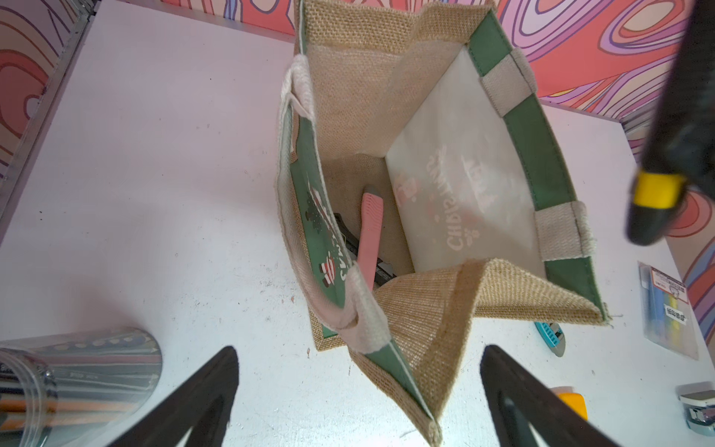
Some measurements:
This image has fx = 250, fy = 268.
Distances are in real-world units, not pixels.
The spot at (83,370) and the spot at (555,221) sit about 36.9 centimeters from each other.
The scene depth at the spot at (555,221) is 19.1 centimeters.
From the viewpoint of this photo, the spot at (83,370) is 18.4 centimeters away.
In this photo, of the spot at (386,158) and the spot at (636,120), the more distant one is the spot at (636,120).
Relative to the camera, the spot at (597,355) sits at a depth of 41.6 centimeters.
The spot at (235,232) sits 32.6 centimeters from the camera.
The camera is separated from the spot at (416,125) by 32.6 centimeters.
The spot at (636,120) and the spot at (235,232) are 99.4 centimeters apart.
